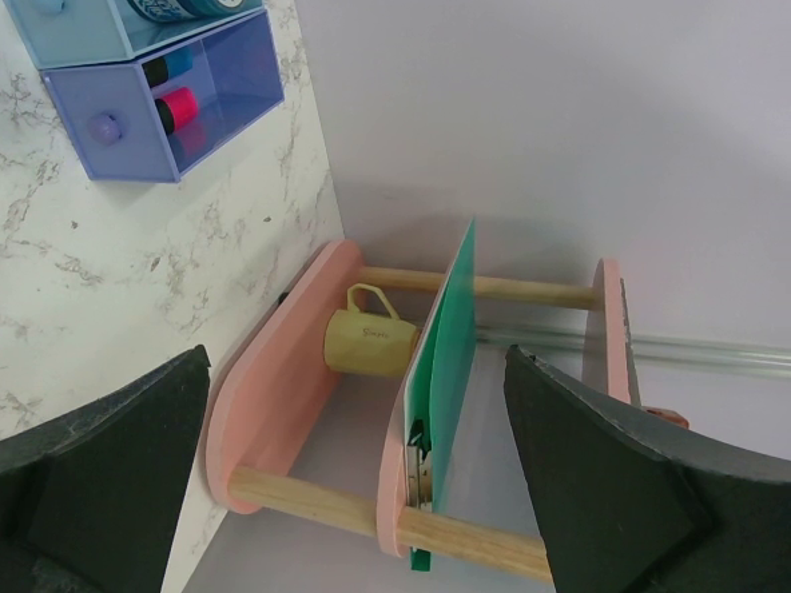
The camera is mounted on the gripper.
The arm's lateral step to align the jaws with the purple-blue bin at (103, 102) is 15.4 cm left.
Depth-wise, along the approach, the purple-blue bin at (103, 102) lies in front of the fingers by 21.1 cm.
